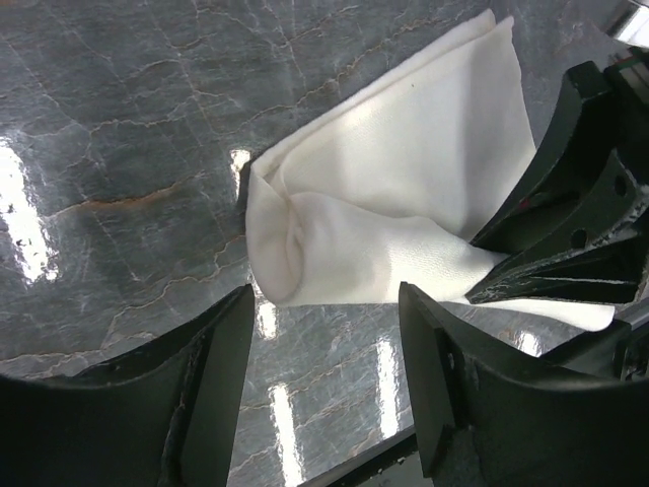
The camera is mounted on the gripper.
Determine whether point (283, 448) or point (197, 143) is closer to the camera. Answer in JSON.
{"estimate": "point (197, 143)"}
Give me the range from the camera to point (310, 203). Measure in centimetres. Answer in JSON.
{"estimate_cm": 17.2}
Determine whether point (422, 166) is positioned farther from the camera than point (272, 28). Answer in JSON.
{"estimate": true}
